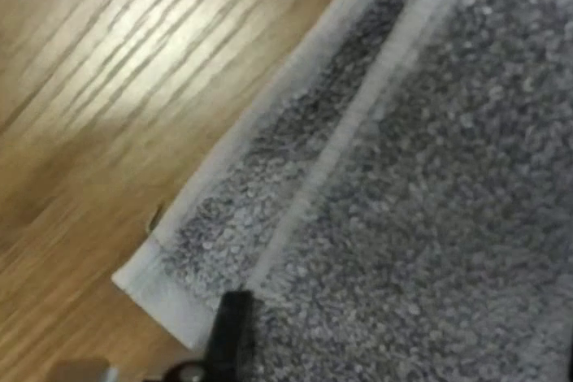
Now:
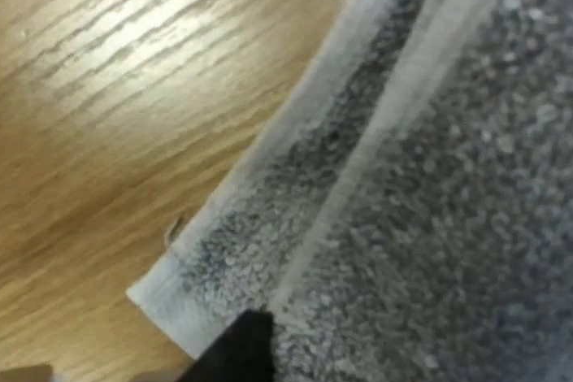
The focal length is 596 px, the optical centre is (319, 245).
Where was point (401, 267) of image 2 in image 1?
moved
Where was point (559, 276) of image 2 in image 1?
moved
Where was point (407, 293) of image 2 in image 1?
moved
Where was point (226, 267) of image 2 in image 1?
moved
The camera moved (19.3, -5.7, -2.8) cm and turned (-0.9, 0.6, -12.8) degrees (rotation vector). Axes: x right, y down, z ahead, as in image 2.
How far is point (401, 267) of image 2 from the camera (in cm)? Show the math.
Same point in image 1: it moved, so can't triangulate
Depth: about 15.4 cm
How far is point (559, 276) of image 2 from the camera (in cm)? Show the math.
Same point in image 1: it moved, so can't triangulate
Depth: about 15.0 cm
